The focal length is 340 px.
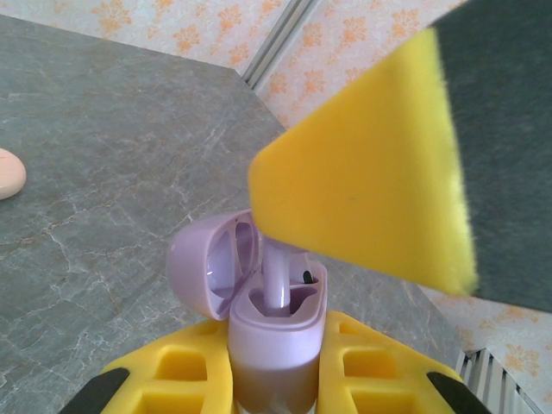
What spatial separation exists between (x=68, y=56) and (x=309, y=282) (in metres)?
0.499

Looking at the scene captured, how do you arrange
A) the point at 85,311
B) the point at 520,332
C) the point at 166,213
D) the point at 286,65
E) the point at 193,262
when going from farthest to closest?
the point at 286,65 > the point at 520,332 > the point at 166,213 > the point at 85,311 > the point at 193,262

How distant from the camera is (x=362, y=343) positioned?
71mm

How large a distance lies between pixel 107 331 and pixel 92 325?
0.038ft

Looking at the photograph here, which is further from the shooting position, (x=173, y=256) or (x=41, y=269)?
(x=41, y=269)

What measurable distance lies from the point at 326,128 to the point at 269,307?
4.2 centimetres

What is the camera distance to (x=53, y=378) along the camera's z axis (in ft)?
0.712

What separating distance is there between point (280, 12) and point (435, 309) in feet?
2.151

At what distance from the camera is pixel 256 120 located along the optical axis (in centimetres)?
65.3

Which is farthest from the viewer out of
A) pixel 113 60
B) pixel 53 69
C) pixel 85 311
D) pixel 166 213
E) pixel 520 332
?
pixel 520 332

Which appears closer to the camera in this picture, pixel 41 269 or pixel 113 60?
pixel 41 269

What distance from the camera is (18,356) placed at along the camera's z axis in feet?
0.702

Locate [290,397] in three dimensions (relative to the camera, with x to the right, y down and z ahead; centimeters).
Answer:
(0.4, 3.8, 6.7)

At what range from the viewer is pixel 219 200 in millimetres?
433

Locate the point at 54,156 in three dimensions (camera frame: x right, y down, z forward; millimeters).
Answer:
(-212, -50, 328)

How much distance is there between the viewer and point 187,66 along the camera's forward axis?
630 mm

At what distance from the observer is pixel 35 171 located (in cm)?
30.5

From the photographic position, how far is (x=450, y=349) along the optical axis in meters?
0.531

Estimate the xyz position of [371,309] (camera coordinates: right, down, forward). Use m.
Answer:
(0.140, 0.142, 0.475)

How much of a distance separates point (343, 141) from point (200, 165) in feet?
1.387

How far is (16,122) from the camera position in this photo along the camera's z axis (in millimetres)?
326

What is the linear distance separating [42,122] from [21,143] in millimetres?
40

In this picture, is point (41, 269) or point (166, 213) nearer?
point (41, 269)
